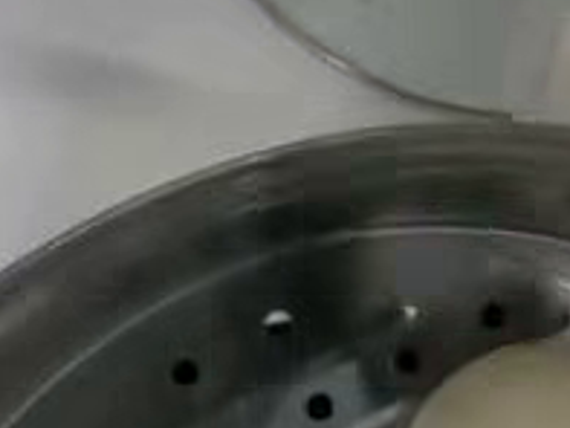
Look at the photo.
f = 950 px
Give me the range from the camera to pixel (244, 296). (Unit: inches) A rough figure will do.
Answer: The depth is 9 in.
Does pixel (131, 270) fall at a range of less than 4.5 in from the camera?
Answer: nope
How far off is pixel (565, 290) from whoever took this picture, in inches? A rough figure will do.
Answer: 9 in.
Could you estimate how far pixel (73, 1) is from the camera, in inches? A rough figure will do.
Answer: Its depth is about 16 in.
